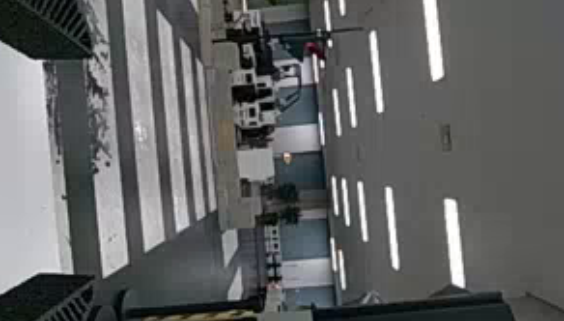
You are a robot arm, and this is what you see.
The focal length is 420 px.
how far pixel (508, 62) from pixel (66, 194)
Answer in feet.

9.6

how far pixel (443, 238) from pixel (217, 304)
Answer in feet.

9.2

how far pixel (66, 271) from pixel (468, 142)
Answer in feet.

10.6

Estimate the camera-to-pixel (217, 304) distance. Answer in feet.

8.6

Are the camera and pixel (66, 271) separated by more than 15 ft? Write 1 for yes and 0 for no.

0

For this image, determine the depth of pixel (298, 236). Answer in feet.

45.4

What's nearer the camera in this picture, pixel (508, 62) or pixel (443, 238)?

pixel (508, 62)

